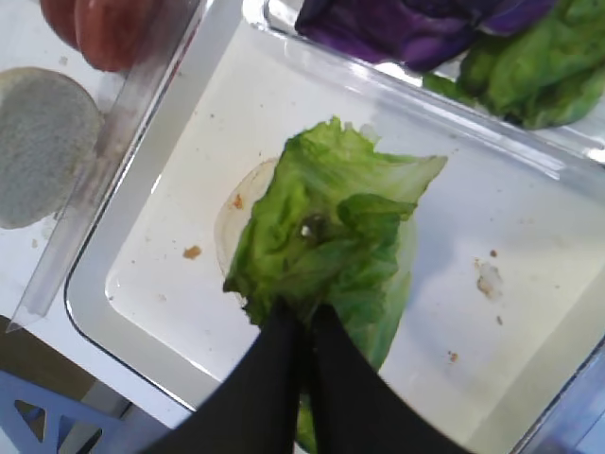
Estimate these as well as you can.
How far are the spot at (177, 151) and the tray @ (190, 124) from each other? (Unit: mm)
18mm
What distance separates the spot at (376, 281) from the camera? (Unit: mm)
120mm
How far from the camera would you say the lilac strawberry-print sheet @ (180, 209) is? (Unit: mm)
not visible
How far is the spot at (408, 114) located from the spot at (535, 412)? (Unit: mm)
177mm
